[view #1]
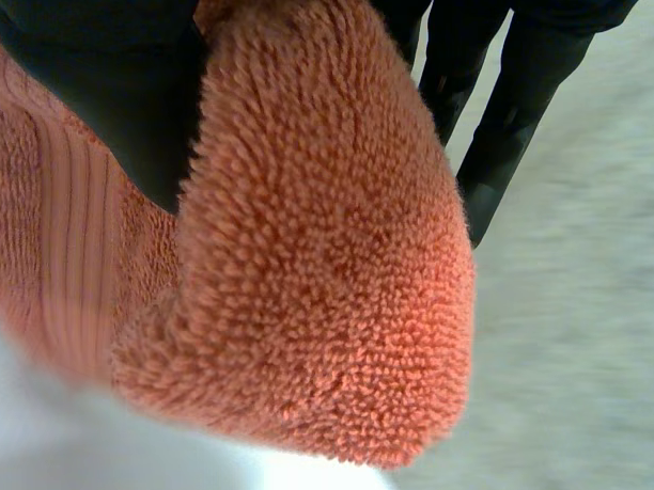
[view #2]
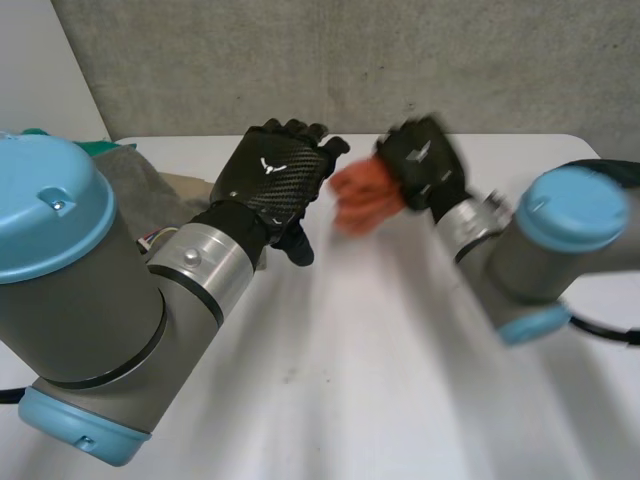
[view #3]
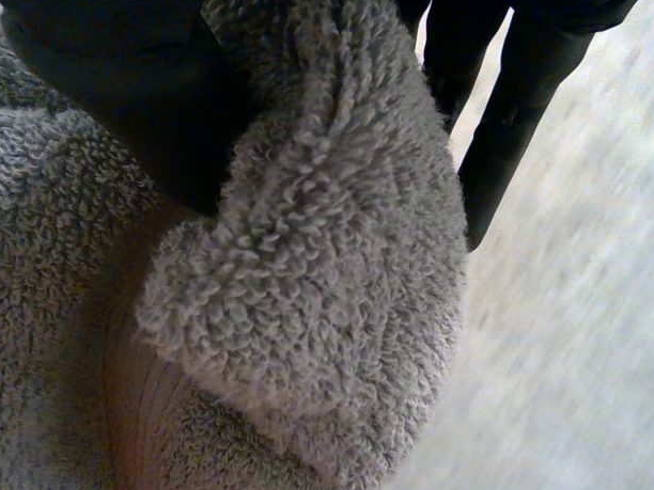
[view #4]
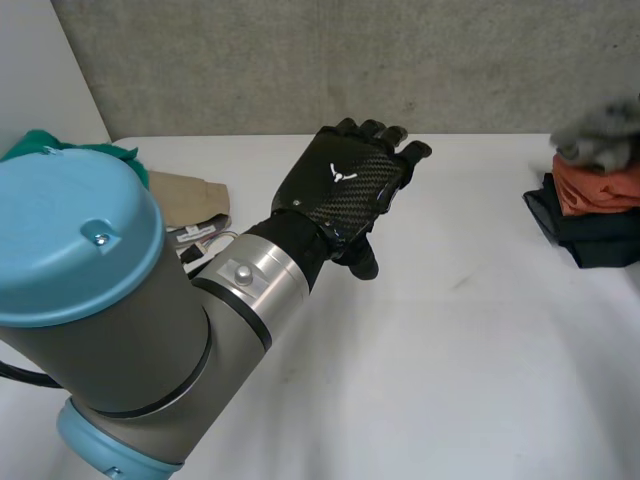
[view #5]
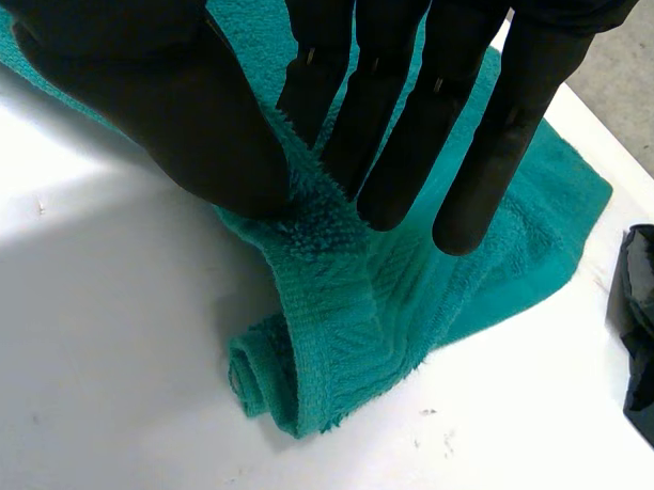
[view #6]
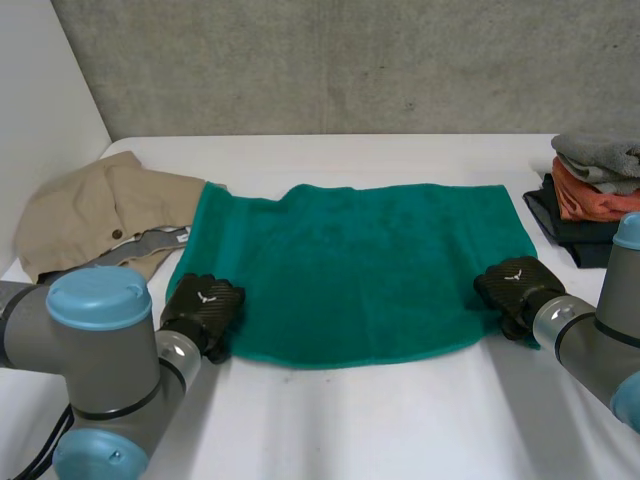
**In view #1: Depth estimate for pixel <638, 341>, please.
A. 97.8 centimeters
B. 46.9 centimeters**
B.

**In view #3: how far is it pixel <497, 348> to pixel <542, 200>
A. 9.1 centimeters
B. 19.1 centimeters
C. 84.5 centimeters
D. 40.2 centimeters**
B.

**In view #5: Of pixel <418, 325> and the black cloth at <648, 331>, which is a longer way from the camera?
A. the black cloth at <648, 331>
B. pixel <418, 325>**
A.

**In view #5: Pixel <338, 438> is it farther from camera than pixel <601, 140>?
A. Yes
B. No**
B.

